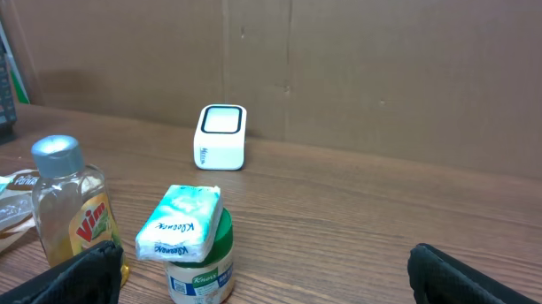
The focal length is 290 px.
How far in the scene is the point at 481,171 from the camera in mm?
558

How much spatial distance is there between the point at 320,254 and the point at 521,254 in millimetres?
255

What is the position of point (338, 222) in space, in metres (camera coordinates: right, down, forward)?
(0.095, 0.099, 0.403)

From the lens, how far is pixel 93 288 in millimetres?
81

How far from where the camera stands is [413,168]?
1.836ft

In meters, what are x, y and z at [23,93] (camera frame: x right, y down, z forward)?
(-0.769, -0.183, 0.886)

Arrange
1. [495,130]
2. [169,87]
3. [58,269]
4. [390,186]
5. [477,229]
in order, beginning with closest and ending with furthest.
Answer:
[58,269] → [477,229] → [390,186] → [495,130] → [169,87]

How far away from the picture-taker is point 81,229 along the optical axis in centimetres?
24.1

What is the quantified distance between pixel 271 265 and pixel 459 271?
0.278m

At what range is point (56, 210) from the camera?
0.233m

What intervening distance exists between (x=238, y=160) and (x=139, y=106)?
1.314ft

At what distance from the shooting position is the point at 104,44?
28.22 inches

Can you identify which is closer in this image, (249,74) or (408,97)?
(408,97)

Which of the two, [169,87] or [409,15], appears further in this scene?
[169,87]

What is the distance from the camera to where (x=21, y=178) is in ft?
1.298

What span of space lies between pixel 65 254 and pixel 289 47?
49.5cm

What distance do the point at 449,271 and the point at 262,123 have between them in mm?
601

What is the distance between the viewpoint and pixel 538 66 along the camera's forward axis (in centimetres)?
46.9

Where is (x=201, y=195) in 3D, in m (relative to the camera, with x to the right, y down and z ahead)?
(-0.062, 0.039, 0.257)

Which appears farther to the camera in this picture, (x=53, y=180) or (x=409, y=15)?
(x=409, y=15)

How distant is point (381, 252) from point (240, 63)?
461 mm

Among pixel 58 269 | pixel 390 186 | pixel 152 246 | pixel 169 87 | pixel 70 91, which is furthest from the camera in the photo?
pixel 70 91

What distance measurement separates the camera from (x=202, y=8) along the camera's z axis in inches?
23.58
